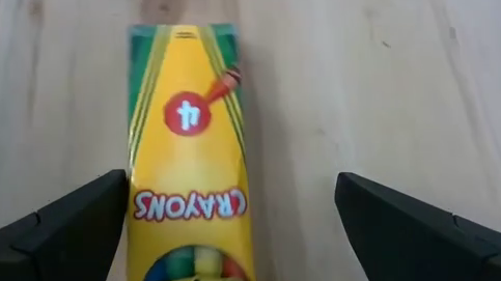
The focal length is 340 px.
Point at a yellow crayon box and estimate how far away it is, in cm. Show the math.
Position in the image: (190, 151)
Endpoints: (129, 170), (246, 170)
Span in the image = 246 - 129 = 117 px
Actual span ≈ 3.5 cm
Depth = focal length * actual span / span in the image = 340 * 3.5 / 117 = 10.2 cm
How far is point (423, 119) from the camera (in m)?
0.122
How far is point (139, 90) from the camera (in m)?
0.107
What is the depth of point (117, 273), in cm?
10.4
